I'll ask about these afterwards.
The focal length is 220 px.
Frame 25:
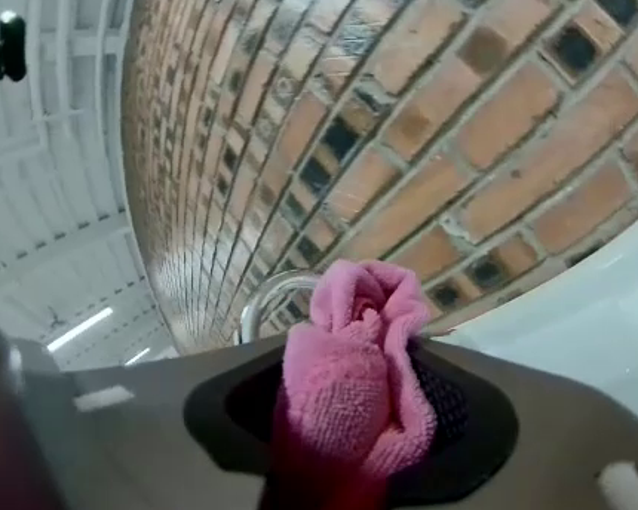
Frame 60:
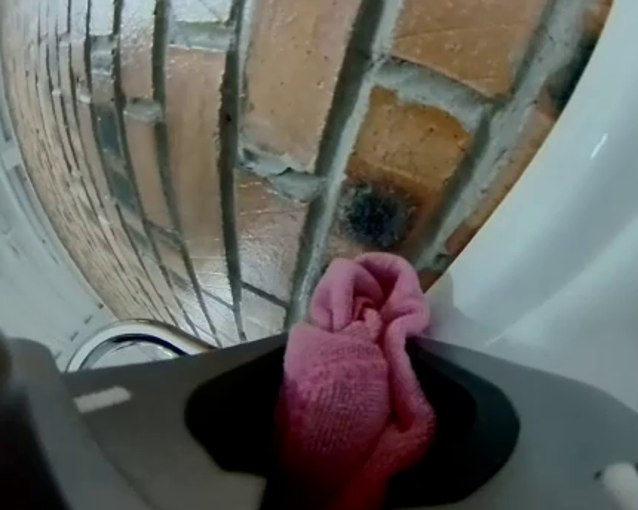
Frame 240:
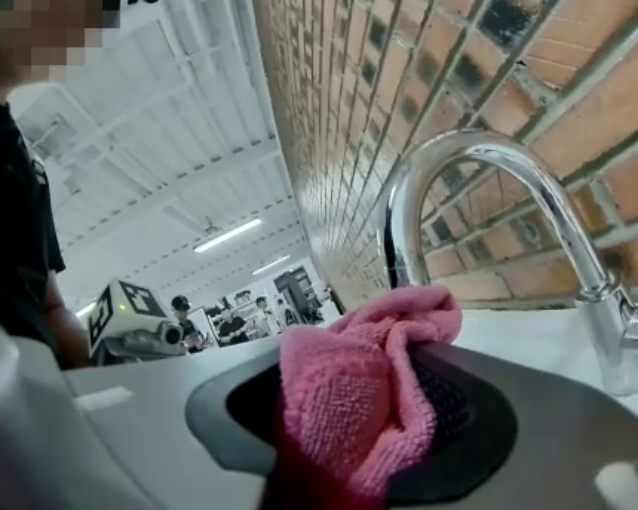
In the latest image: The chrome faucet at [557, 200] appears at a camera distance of 96 mm.
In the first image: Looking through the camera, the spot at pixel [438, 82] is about 159 mm away.
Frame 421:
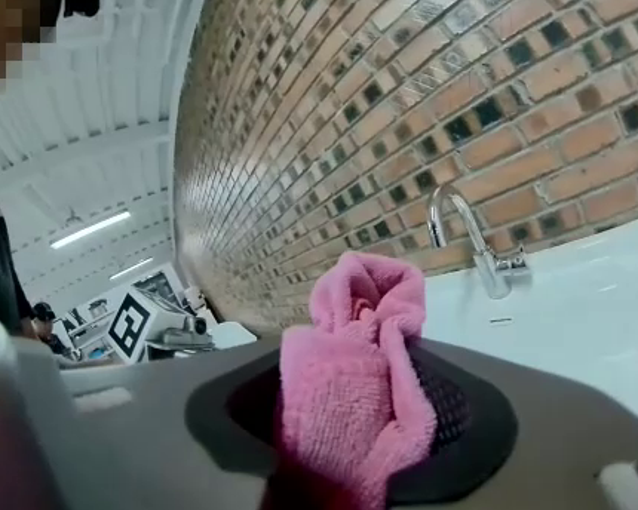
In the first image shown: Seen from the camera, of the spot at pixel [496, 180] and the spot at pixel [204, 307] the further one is the spot at pixel [204, 307].
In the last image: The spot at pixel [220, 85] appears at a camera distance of 875 mm.
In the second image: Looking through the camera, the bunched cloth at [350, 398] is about 79 mm away.
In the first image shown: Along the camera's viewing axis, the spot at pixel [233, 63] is 305 mm out.
